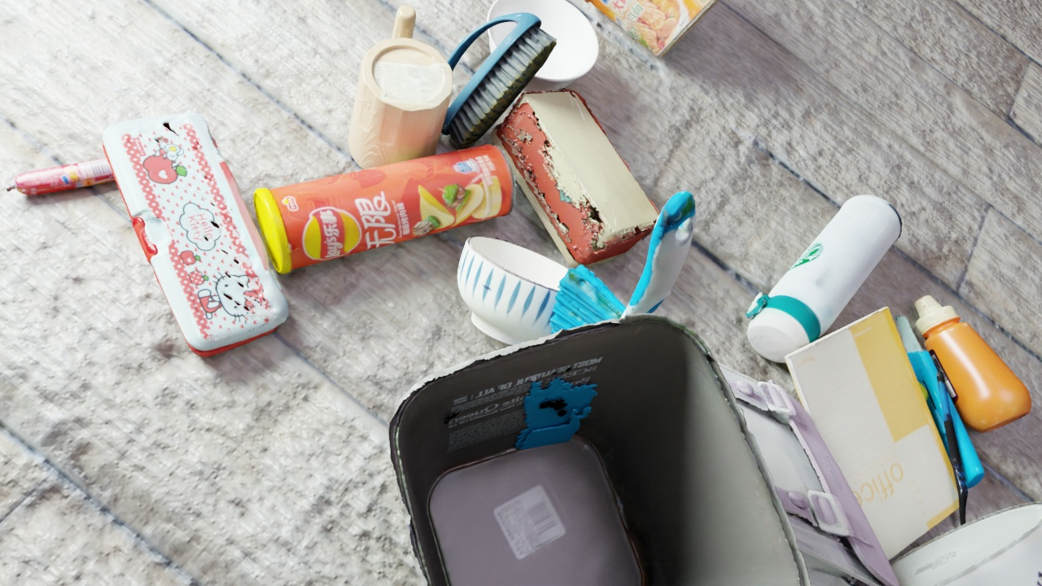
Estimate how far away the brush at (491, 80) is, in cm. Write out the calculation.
Edge pixels: (540, 18), (442, 134)
Actual size parallel to the image plane ≈ 14.2 cm
Size in pixels = √((540 - 442)² + (134 - 18)²) = 152 px
Focal length ≈ 750 px
Distance from the camera = focal length · actual size / size in pixels = 750 · 14.2 / 152 = 70.1 cm
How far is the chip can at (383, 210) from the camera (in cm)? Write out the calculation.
Edge pixels: (261, 232), (513, 182)
Actual size parallel to the image plane ≈ 22.3 cm
Size in pixels = √((513 - 261)² + (232 - 182)²) = 257 px
Distance from the camera = focal length · actual size / size in pixels = 750 · 22.3 / 257 = 65.1 cm
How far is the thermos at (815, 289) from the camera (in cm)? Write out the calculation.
Edge pixels: (893, 207), (756, 351)
Actual size parallel to the image plane ≈ 20.2 cm
Size in pixels = √((893 - 756)² + (351 - 207)²) = 199 px
Distance from the camera = focal length · actual size / size in pixels = 750 · 20.2 / 199 = 76.1 cm
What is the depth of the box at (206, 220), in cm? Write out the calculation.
Edge pixels: (143, 119), (248, 342)
Actual size parallel to the image plane ≈ 19.5 cm
Size in pixels = √((248 - 143)² + (342 - 119)²) = 246 px
Distance from the camera = focal length · actual size / size in pixels = 750 · 19.5 / 246 = 59.5 cm
